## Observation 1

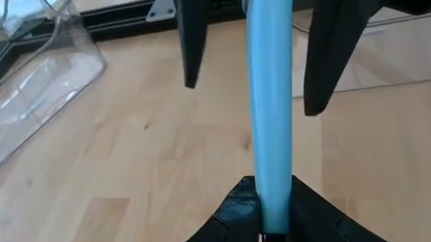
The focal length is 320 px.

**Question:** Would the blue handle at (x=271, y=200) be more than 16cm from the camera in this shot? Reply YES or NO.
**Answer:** NO

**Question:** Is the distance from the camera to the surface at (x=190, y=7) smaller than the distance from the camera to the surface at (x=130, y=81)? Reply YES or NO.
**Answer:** YES

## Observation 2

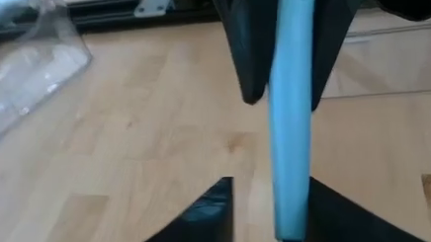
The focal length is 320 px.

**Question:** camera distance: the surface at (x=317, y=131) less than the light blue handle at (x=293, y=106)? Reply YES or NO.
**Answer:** NO

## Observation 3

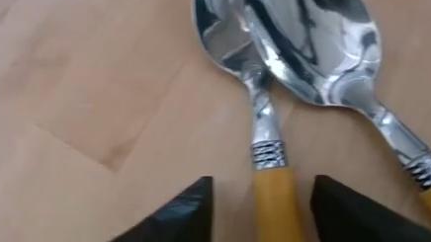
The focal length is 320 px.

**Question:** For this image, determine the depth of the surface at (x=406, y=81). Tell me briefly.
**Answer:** The surface at (x=406, y=81) sits 9.0cm from the camera.

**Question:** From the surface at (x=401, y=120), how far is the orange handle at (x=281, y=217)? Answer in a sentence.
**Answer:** Between the surface at (x=401, y=120) and the orange handle at (x=281, y=217), the distance is 4.3cm.

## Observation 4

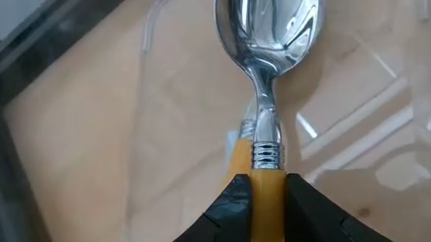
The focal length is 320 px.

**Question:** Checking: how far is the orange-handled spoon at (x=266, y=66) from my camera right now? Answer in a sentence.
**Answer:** Relative to the camera, the orange-handled spoon at (x=266, y=66) sits at a depth of 10.1cm.

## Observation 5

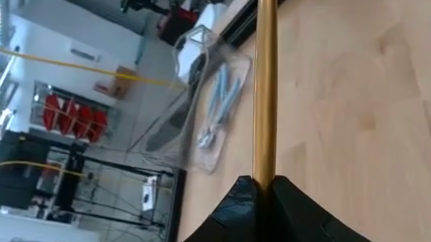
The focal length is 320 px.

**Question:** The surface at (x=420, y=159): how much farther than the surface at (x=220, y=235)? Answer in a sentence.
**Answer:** The surface at (x=420, y=159) sits deeper in the scene than the surface at (x=220, y=235), by 18.1cm.

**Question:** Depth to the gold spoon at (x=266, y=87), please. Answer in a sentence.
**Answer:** The estimated depth of the gold spoon at (x=266, y=87) from the camera is 11.0cm.

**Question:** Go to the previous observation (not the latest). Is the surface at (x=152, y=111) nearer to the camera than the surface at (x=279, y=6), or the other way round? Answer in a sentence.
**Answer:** Of the surface at (x=152, y=111) and the surface at (x=279, y=6), the one nearer the lens is the surface at (x=279, y=6).

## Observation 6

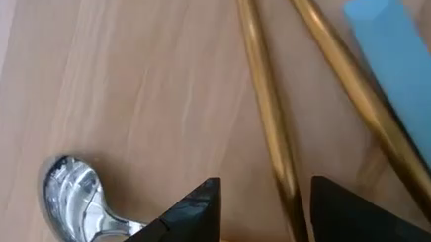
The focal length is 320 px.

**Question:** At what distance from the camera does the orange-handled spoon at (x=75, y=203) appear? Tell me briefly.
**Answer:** The depth of the orange-handled spoon at (x=75, y=203) is 12.6cm.

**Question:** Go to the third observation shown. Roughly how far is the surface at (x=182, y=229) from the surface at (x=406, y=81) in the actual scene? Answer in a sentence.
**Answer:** Measured point to point, the surface at (x=182, y=229) and the surface at (x=406, y=81) are 7.5cm apart.

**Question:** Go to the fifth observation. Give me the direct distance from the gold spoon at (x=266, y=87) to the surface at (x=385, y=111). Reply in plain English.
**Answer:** Straight-line distance, the gold spoon at (x=266, y=87) to the surface at (x=385, y=111): 23.2cm.

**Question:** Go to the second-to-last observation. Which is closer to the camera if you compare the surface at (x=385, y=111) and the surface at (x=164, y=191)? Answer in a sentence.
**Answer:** Between the surface at (x=385, y=111) and the surface at (x=164, y=191), the one closer to the camera is the surface at (x=385, y=111).

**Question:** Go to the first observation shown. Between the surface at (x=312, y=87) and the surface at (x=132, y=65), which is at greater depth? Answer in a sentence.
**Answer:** For the surface at (x=312, y=87) versus the surface at (x=132, y=65), the deeper object is the surface at (x=132, y=65).

